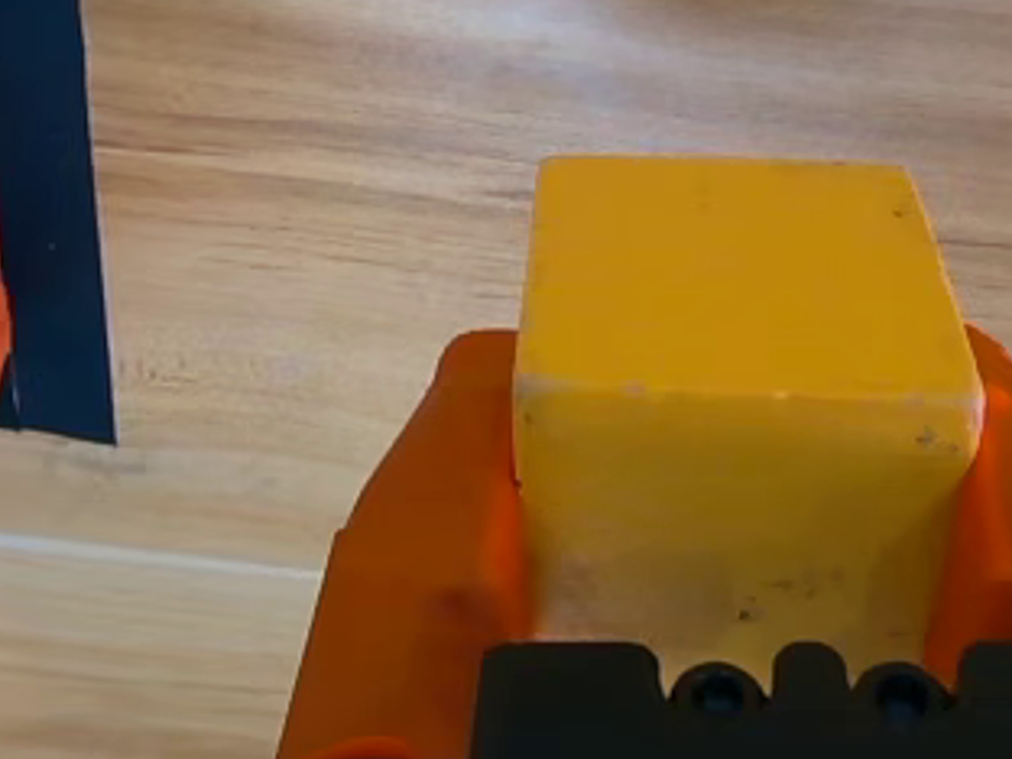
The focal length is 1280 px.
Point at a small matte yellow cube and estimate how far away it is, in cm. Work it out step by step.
Location: (747, 390)
Edge pixels: (516, 416), (976, 425)
Apparent size = √((976 − 516)² + (425 − 416)²) = 460 px
Real size ≈ 4.3 cm
Distance = focal length × real size ÷ apparent size = 1280 × 4.3 ÷ 460 = 12.0 cm
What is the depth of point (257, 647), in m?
0.289
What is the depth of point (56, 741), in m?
0.305
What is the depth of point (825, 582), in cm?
13.0
